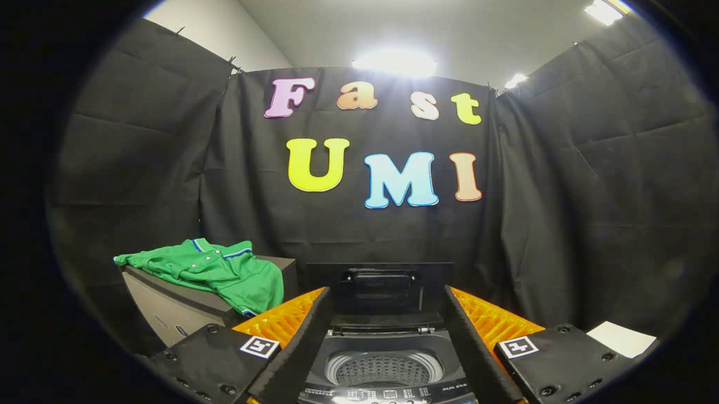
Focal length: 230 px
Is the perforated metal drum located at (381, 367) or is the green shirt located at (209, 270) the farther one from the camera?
perforated metal drum
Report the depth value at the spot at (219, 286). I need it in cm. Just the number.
28.5
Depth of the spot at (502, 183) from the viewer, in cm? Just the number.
104.1
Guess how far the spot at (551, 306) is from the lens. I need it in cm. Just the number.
60.4
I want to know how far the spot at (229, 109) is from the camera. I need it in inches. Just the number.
42.1
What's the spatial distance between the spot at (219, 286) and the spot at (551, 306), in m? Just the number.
1.127
